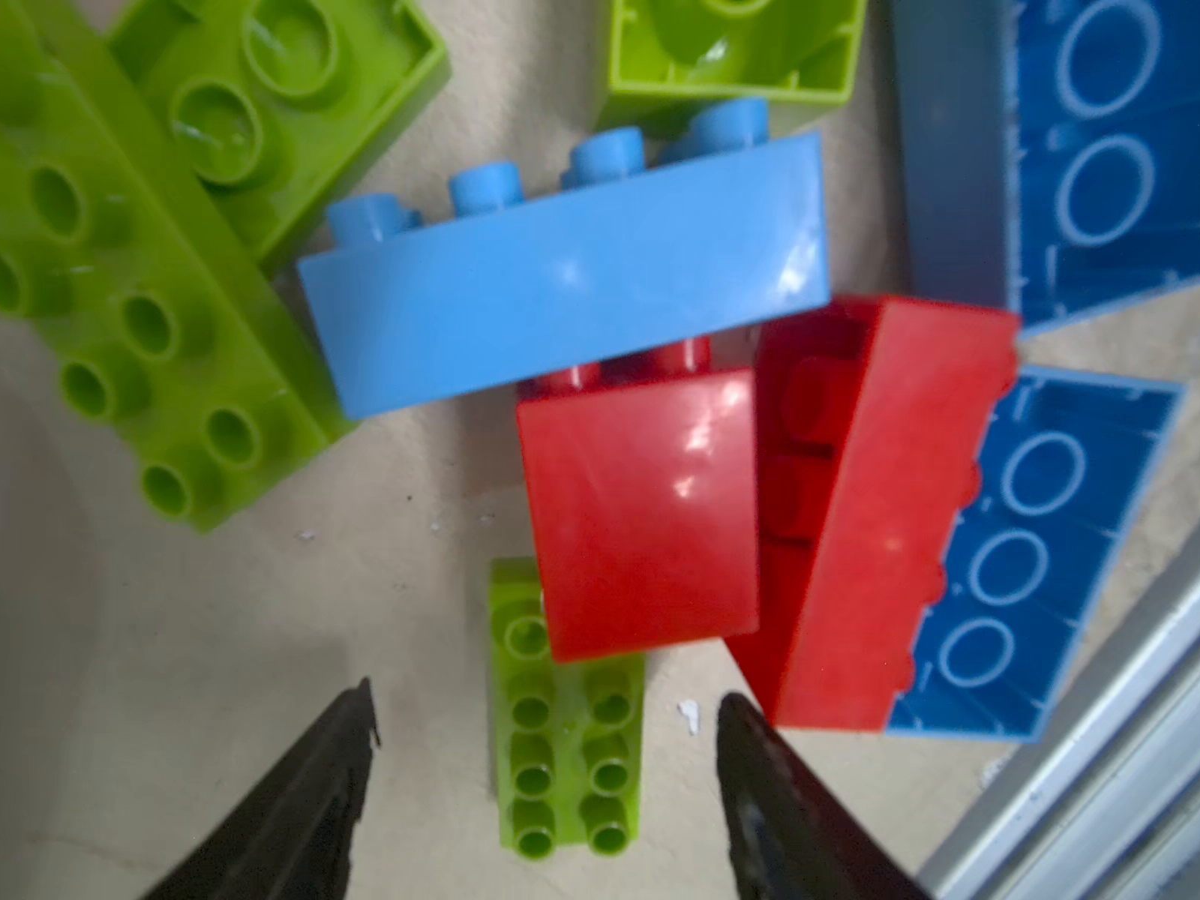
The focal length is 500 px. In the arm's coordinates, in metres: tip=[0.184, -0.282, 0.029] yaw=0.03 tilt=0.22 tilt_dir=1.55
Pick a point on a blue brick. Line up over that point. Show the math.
Blue brick: pixel (631, 264)
Going straight down, the gripper lands at: (541, 708)
Offset right in the picture ≈ 0.010 m
Offset up in the picture ≈ 0.077 m
Picture right, in the arm's axes = (cos(yaw), sin(yaw)) = (cos(0.03), sin(0.03)) = (1.000, 0.030)
Picture up, in the arm's axes = (-sin(yaw), cos(yaw)) = (-0.030, 1.000)
Move = offset right * picture right + offset up * picture up = 0.010 * (1.000, 0.030) + 0.077 * (-0.030, 1.000) = (0.008, 0.077) m
Goal = tip + move = (0.184, -0.282) + (0.008, 0.077) = (0.192, -0.205) m
Length of the move = sqrt(0.008^2 + 0.077^2) = 0.077 m
Lined up already (within 0.02 m)? 0.077 >= 0.02, so no
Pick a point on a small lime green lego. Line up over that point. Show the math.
Small lime green lego: pixel (691, 54)
Going straight down, the gripper lands at: (541, 708)
Offset right in the picture ≈ 0.023 m
Offset up in the picture ≈ 0.105 m
Picture right, in the arm's axes = (cos(yaw), sin(yaw)) = (cos(0.03), sin(0.03)) = (1.000, 0.030)
Picture up, in the arm's axes = (-sin(yaw), cos(yaw)) = (-0.030, 1.000)
Move = offset right * picture right + offset up * picture up = 0.023 * (1.000, 0.030) + 0.105 * (-0.030, 1.000) = (0.020, 0.106) m
Goal = tip + move = (0.184, -0.282) + (0.020, 0.106) = (0.204, -0.176) m
Length of the move = sqrt(0.020^2 + 0.106^2) = 0.108 m
Lined up already (within 0.02 m)? 0.108 >= 0.02, so no
